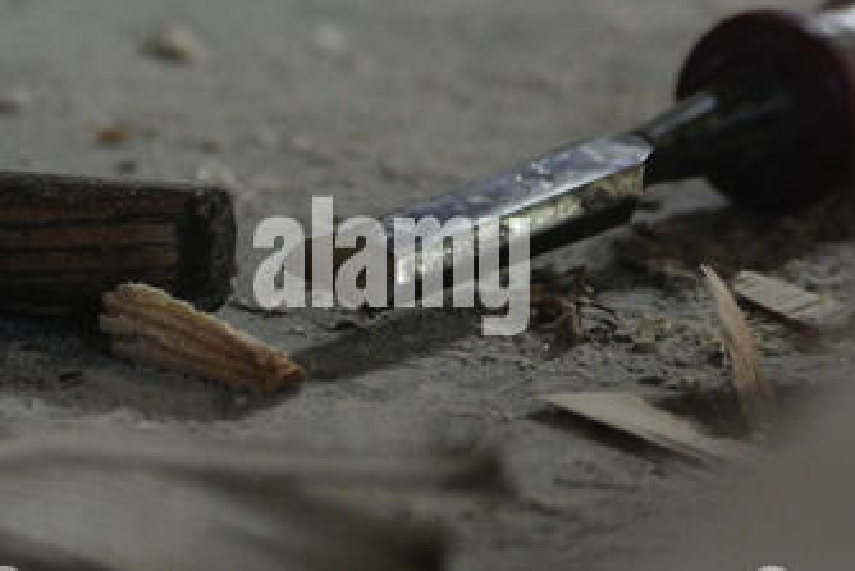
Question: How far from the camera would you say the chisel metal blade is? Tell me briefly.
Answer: Close to 42.8 cm.

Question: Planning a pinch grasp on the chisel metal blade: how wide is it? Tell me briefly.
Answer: Probably around 1.7 cm.

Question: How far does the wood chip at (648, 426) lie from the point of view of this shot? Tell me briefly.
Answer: 39.5 cm.

